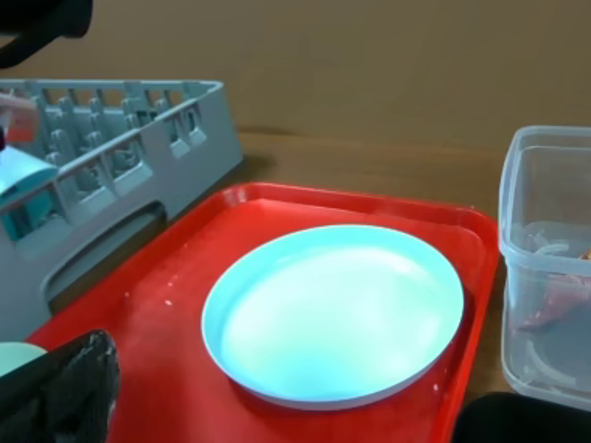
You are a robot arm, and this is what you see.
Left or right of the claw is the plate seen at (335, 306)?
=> Left
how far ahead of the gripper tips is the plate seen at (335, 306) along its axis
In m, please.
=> About 0.228 m
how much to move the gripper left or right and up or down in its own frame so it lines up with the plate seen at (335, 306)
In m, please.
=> 0.020 m to the left / 0.177 m down
